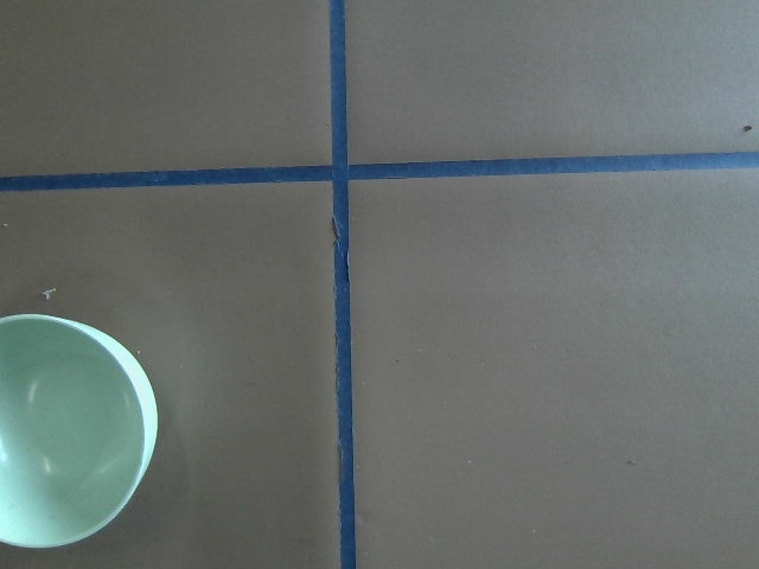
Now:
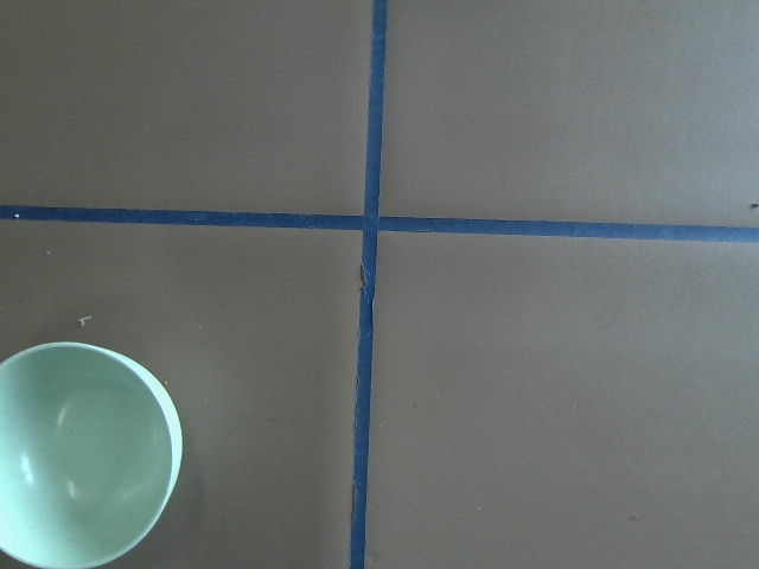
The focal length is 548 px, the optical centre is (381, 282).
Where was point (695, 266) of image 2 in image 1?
[686, 196]
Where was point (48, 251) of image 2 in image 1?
[5, 224]
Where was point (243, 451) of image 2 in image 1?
[224, 417]
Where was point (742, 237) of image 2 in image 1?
[736, 163]
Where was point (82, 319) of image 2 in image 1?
[46, 292]
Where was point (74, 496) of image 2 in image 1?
[50, 472]
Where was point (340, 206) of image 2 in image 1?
[307, 157]
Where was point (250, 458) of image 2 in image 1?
[232, 424]
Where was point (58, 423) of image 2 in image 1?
[31, 400]
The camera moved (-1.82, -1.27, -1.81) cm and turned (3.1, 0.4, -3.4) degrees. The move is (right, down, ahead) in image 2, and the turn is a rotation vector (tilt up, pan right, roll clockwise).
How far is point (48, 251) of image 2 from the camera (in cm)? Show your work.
Same point in image 1: (5, 224)
Lens distortion: small
With the camera's turn undone = (5, 224) rotated by (-3.1, -0.4, 3.4) degrees = (5, 231)
Shift in x = 5 − 48 = -43 px
Pixels from centre = 5 − 381 = -376 px
Depth = (focal length × move right − pixels from centre × move ahead) ÷ shift = (548 × (-1.82) − (-376) × (-1.81)) ÷ (-43) = (-997.36 − 680.56) ÷ (-43) = -1677.92 ÷ (-43) = 39.0 cm
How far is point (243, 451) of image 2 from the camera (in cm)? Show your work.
Same point in image 1: (224, 417)
Lens distortion: small
With the camera's turn undone = (224, 417) rotated by (-3.1, -0.4, 3.4) degrees = (209, 439)
Shift in x = 209 − 243 = -34 px
Pixels from centre = 209 − 381 = -172 px
Depth = (focal length × move right − pixels from centre × move ahead) ÷ shift = (548 × (-1.82) − (-172) × (-1.81)) ÷ (-34) = (-997.36 − 311.32) ÷ (-34) = -1308.68 ÷ (-34) = 38.5 cm
